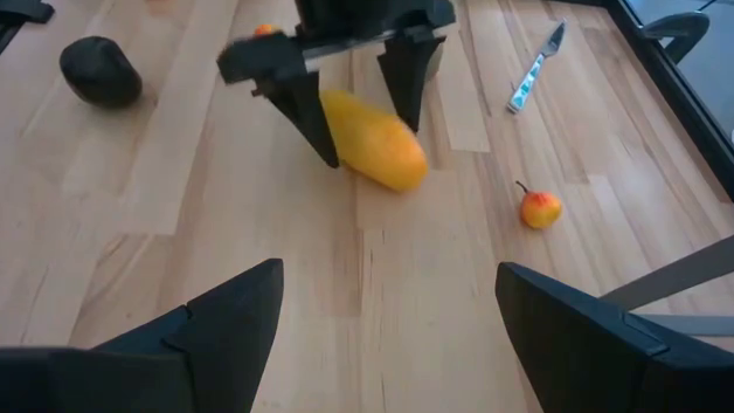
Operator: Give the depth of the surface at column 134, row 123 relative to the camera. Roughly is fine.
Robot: 0.33 m
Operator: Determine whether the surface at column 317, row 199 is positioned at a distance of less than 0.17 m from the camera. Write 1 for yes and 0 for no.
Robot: 0
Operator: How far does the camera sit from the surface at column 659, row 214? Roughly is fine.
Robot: 0.37 m
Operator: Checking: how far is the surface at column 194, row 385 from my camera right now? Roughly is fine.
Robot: 0.06 m
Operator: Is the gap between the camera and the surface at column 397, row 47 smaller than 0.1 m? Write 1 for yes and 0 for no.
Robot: 0
